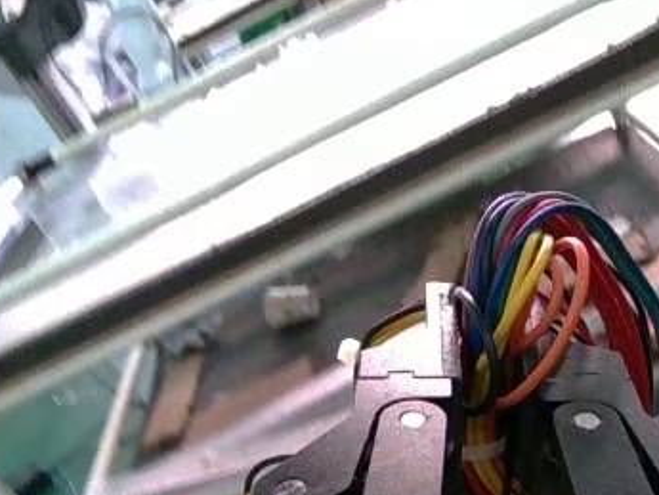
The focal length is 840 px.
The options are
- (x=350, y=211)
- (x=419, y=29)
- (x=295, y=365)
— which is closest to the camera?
(x=350, y=211)

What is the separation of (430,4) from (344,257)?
2.084ft

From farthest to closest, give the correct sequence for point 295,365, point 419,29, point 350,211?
point 295,365 → point 419,29 → point 350,211

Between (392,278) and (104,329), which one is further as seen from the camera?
(392,278)

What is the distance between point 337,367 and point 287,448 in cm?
18.0

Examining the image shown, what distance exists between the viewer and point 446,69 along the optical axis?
943mm

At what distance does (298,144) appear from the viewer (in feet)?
3.24

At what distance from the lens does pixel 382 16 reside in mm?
1358

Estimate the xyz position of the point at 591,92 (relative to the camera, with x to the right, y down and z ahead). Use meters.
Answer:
(0.294, -0.173, 0.920)

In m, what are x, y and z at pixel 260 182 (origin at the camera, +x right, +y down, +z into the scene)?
(-0.083, -0.080, 1.077)

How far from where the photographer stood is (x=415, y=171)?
952 mm

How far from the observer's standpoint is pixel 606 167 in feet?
4.97

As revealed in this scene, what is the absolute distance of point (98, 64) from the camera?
2722 mm

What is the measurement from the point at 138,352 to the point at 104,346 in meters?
0.73

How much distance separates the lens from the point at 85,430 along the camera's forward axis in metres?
2.54

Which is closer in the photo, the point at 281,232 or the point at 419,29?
the point at 281,232

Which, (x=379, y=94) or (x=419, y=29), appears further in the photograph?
(x=419, y=29)

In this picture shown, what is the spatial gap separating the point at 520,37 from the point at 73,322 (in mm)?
614

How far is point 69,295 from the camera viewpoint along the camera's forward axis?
108.4cm

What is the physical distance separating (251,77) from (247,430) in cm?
59.9

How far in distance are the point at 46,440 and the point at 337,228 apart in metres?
1.96

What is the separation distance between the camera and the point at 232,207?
41.92 inches

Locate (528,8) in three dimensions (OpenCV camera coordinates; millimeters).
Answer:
(242, -289, 1011)
